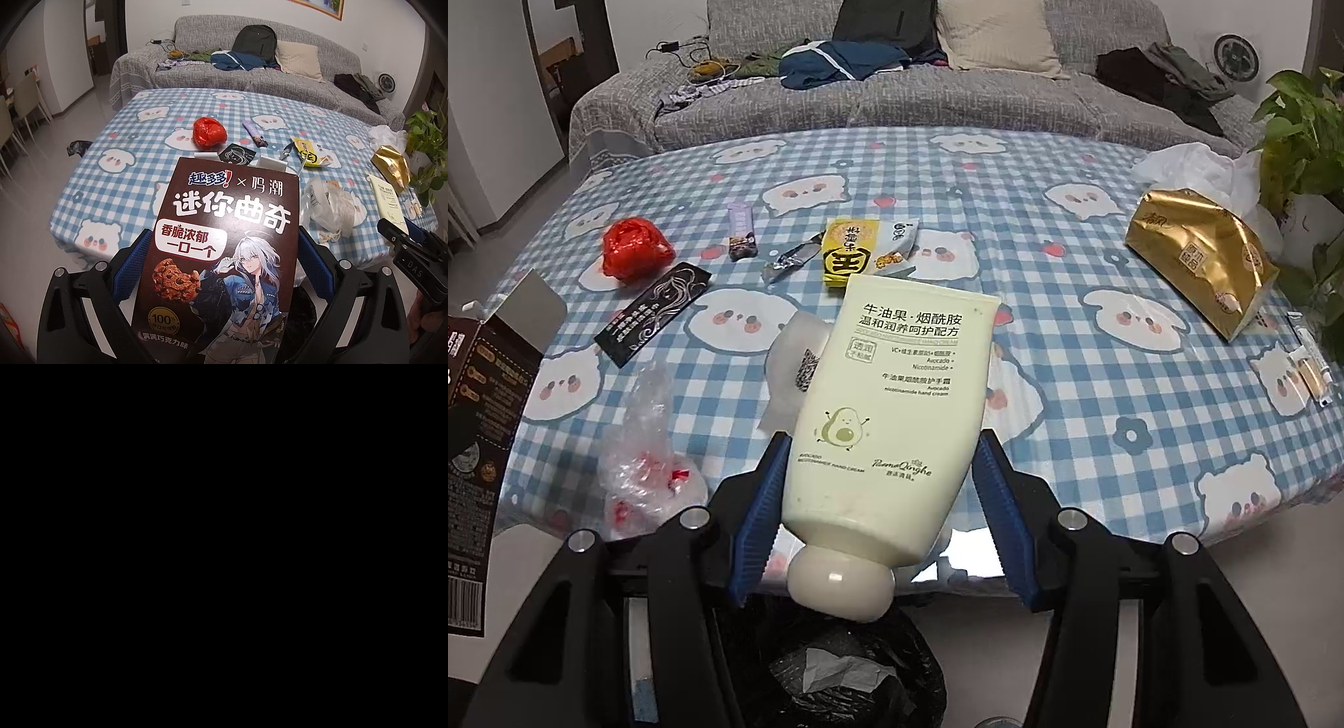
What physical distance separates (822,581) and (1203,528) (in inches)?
10.05

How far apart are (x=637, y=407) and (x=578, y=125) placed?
4.123ft

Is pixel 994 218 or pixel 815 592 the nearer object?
pixel 815 592

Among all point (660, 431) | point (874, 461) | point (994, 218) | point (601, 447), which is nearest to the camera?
point (874, 461)

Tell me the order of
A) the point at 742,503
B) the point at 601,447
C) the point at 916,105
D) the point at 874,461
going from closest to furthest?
the point at 742,503 → the point at 874,461 → the point at 601,447 → the point at 916,105

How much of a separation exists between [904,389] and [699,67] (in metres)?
1.578

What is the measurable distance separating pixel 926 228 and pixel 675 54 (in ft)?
4.772

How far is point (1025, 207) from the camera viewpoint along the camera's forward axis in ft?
1.329

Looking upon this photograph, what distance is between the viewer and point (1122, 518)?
0.207 metres

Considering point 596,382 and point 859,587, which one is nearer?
point 859,587

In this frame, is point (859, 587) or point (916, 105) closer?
point (859, 587)

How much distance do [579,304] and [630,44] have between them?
190.5 centimetres

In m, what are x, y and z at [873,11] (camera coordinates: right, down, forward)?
(-0.073, -1.227, 1.010)

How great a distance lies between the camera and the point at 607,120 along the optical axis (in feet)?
2.603

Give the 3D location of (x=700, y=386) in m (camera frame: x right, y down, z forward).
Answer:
(-0.142, 0.018, 0.269)

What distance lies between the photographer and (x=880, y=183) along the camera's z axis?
17.17 inches

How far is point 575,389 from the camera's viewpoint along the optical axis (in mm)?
263

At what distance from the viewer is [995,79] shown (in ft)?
3.088

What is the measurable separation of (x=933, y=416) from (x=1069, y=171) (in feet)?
1.641

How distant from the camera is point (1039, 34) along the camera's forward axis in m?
0.998

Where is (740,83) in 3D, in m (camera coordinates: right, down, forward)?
(-0.486, -0.879, 0.977)

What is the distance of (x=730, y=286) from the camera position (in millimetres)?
332

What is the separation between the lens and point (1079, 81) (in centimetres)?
104.5
